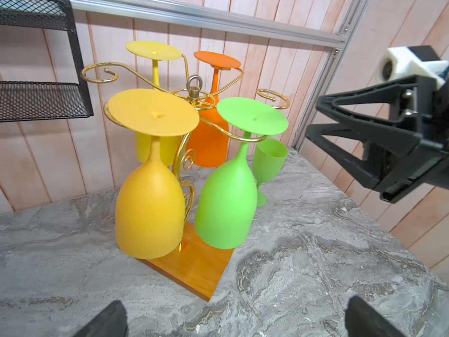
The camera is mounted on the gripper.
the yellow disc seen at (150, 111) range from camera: 193 millimetres
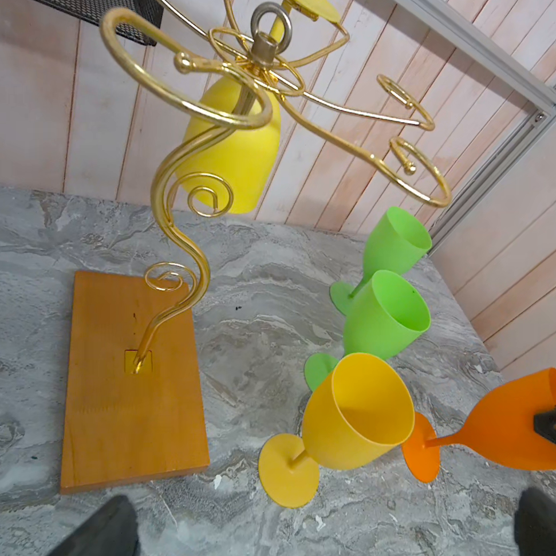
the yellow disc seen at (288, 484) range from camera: 407 millimetres
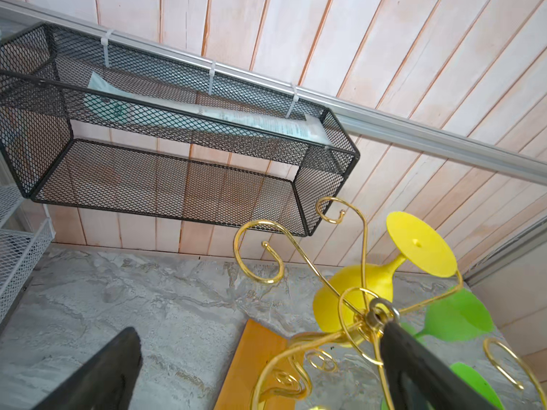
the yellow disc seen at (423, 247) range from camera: 235 millimetres
